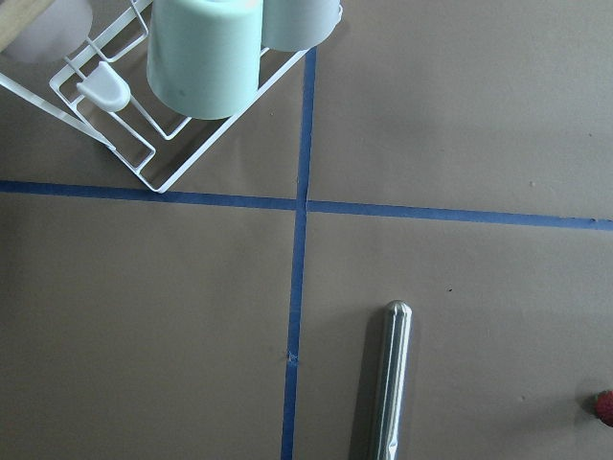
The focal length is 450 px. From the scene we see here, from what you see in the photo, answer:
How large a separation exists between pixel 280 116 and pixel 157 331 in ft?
0.698

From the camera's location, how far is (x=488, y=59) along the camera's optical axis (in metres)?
0.399

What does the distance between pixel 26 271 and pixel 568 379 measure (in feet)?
1.572

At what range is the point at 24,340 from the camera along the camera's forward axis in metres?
0.374

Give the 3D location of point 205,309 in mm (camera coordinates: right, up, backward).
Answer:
(-87, -66, -382)

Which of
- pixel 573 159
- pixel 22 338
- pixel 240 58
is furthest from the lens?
pixel 573 159

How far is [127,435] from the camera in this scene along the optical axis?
376 millimetres

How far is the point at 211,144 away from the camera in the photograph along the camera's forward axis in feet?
1.263

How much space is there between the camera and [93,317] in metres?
0.378

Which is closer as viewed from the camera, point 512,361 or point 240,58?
point 240,58

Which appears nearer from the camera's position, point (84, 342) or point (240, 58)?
point (240, 58)

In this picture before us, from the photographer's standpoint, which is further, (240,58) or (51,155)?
(51,155)

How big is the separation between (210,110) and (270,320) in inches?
7.25

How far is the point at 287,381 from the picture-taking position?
0.383 m

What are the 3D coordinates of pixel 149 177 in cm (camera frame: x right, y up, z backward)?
(-13.5, 4.7, -38.2)

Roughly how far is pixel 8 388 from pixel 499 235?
1.449ft

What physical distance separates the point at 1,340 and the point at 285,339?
0.240 meters

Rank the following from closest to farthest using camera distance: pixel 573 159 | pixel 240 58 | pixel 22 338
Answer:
pixel 240 58 → pixel 22 338 → pixel 573 159

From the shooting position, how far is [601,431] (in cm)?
39.3

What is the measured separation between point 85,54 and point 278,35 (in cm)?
18.2

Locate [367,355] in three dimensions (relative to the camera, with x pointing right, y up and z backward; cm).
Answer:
(5.2, -10.6, -38.6)

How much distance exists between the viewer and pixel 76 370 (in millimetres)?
375

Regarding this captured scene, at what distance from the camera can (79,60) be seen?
0.371 metres
